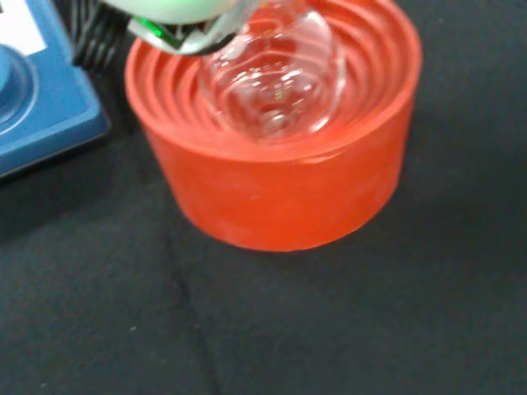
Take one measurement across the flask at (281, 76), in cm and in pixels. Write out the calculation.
True size ≈ 4.5 cm
Opposite edges: (231, 126), (330, 29)
Size in the image = √((330 − 231)² + (126 − 29)²) = 139 px
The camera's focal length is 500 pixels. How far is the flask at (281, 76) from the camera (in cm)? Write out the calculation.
Distance from the camera = focal length × true size / size in the image = 500 × 4.5 / 139 = 16.2 cm
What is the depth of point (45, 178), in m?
0.205
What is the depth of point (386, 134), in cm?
14.7
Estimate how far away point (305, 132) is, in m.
0.162
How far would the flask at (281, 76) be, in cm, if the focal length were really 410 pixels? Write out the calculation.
Distance from the camera = focal length × true size / size in the image = 410 × 4.5 / 139 = 13.3 cm
